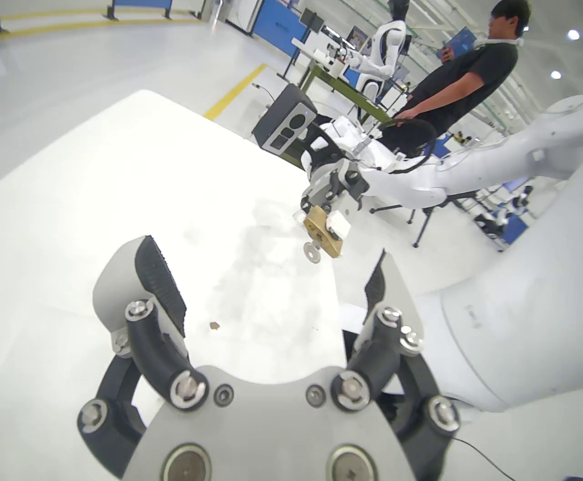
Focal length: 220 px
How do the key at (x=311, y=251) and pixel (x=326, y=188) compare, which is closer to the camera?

The key at (x=311, y=251)

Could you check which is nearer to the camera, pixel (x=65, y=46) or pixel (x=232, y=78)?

Pixel (x=65, y=46)

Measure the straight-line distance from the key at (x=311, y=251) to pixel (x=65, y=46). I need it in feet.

Approx. 9.4 ft

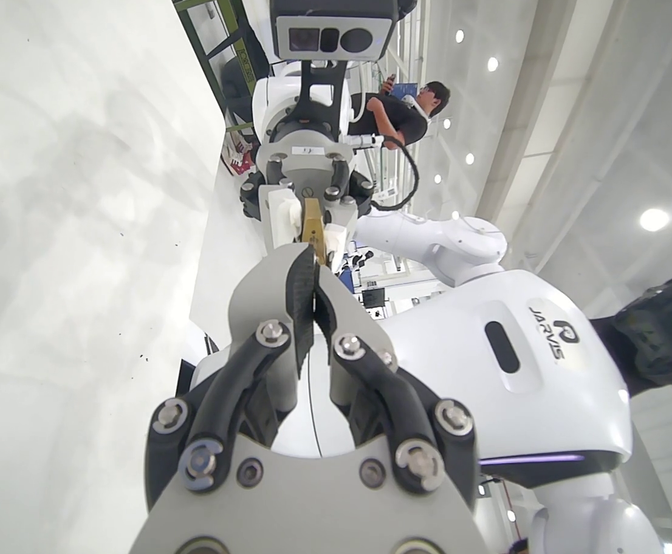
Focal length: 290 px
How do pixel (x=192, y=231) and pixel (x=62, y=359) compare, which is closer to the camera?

Pixel (x=62, y=359)

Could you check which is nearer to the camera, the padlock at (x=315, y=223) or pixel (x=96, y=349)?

The padlock at (x=315, y=223)

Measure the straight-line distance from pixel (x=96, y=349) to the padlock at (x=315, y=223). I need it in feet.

Approx. 0.8 ft

